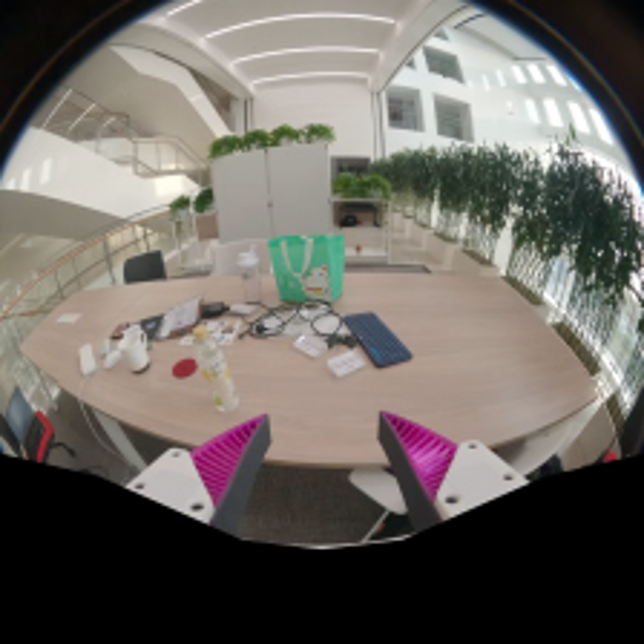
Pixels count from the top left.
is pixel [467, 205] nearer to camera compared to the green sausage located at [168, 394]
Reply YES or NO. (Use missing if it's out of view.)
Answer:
missing
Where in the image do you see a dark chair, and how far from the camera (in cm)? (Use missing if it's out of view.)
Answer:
[145, 265], 166 cm
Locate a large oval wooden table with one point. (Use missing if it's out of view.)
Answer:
[432, 369]
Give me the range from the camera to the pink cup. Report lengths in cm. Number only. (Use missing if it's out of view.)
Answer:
missing
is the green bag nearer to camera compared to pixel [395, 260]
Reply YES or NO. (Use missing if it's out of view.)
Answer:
YES
